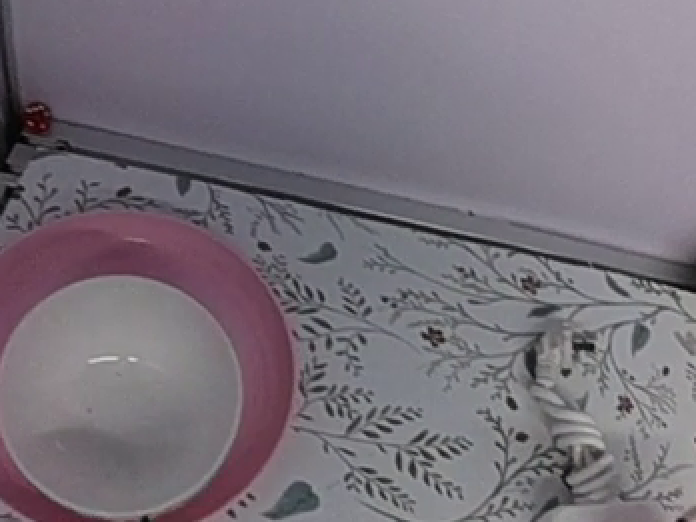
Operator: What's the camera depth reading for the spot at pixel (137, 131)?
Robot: 49.4 cm
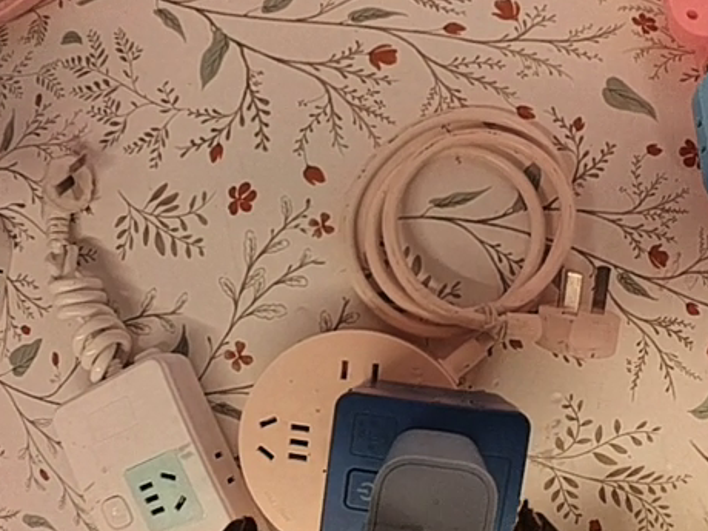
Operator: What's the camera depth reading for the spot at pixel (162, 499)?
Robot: 21.5 cm
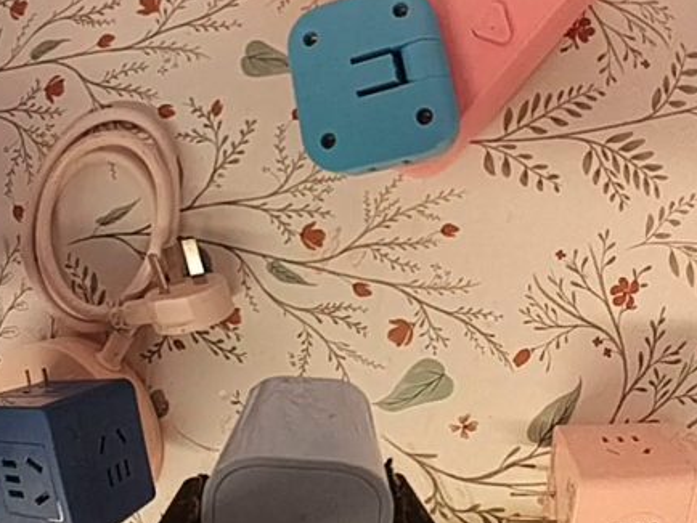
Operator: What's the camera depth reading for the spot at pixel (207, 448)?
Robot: 24.8 cm
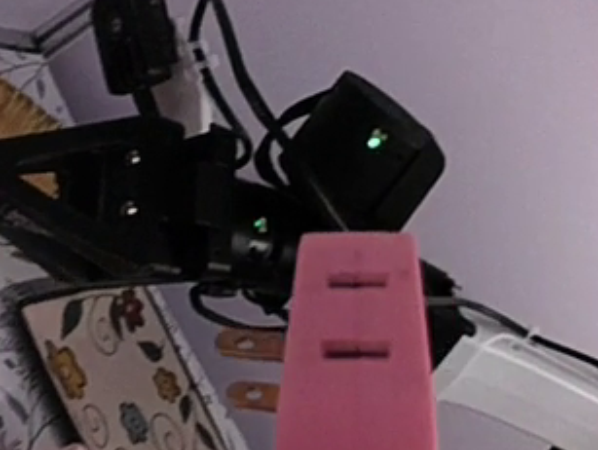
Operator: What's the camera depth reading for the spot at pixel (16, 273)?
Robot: 49.8 cm
